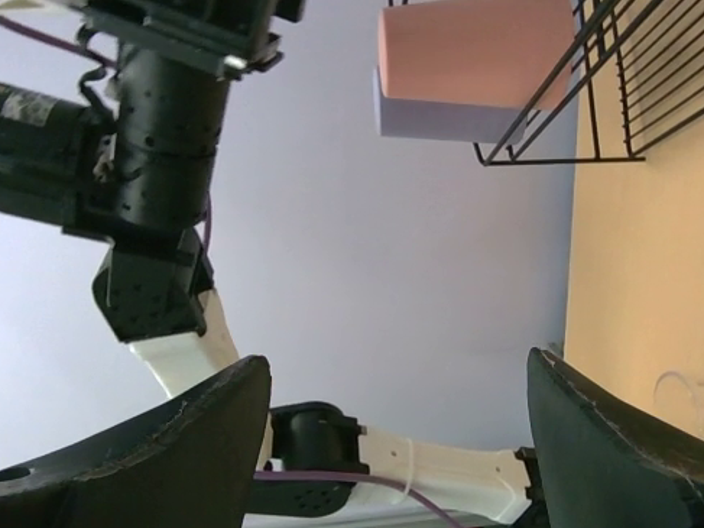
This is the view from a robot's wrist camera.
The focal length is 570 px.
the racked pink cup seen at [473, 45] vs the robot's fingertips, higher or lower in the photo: higher
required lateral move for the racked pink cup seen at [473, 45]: right
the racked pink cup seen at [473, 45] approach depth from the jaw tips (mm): 294
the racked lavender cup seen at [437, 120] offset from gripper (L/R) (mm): right 24
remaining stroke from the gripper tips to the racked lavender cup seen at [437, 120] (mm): 348
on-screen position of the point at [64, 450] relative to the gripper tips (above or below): below
